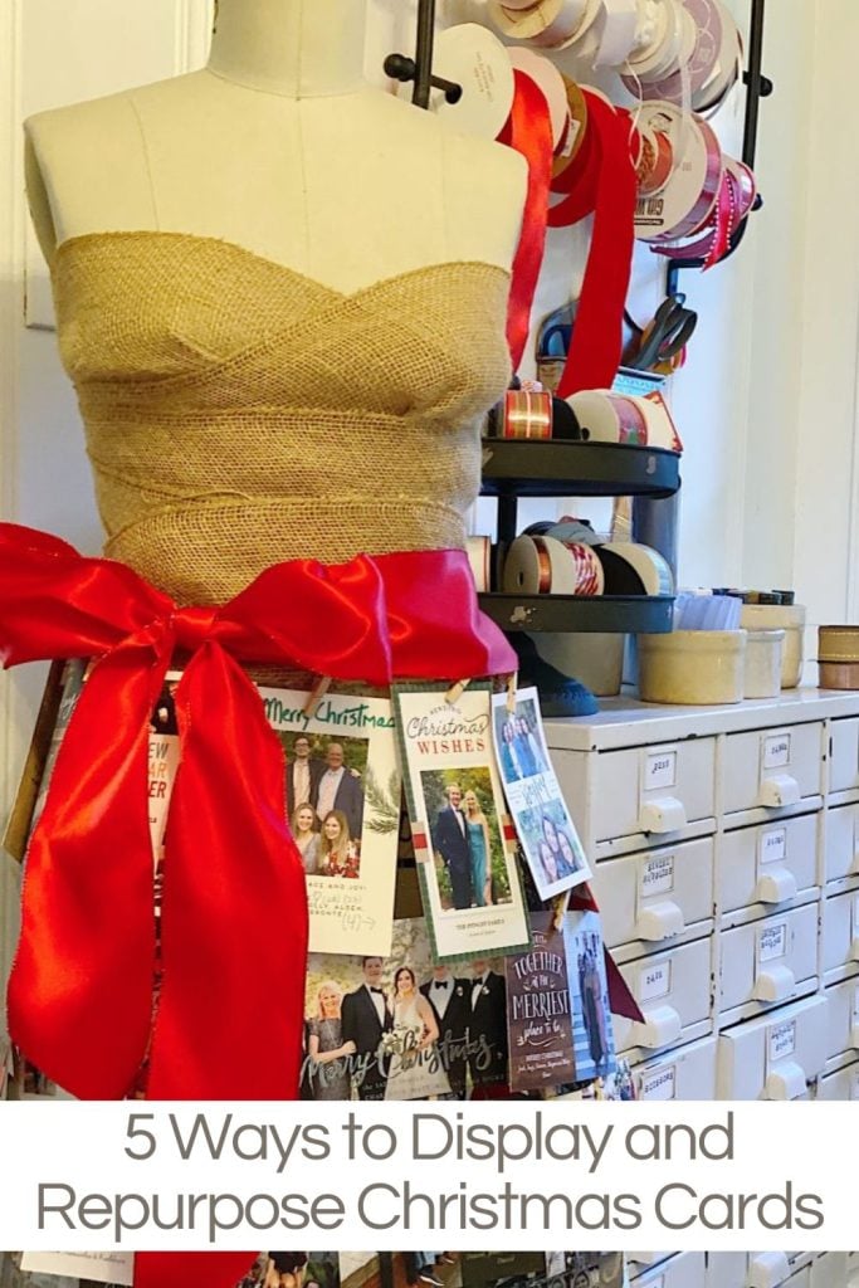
Query: Please tell me the depth of the black tray near (576,469) as seen from the camera. In feet, please.
Result: 5.3 ft
Query: Estimate the distance that separates the black tray near (576,469) and point (463,457). In feet, please.
Result: 1.2 ft
Query: Find the depth of the card with family photo near (460,823). In feet, please.
Result: 4.0 ft
Query: Depth estimate for the burlap wrap, please. In feet, please.
Result: 4.0 ft
Query: Depth reading at point (476,1028)? In feet, please.
Result: 4.0 ft
Query: From this vantage point, how far off is point (430,194)? In feet, please.
Result: 4.1 ft
